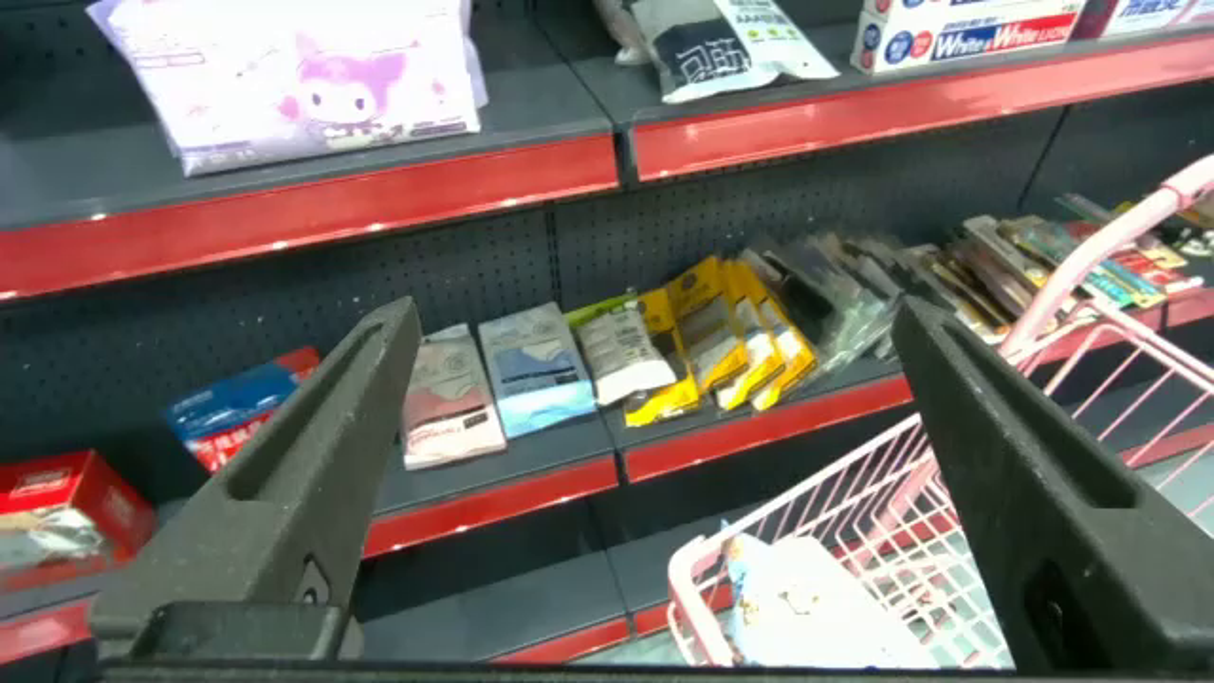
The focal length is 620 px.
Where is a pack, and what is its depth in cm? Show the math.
Pixel: (537, 370)
Opposite edges: (491, 382), (580, 355)
Span in the image = sqrt((580 - 491)**2 + (382 - 355)**2) = 93 px
Actual span ~ 11.7 cm
Depth = focal length * actual span / span in the image = 620 * 11.7 / 93 = 78.0 cm
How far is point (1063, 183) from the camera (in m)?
1.06
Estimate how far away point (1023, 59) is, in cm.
52.2
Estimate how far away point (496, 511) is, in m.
0.73
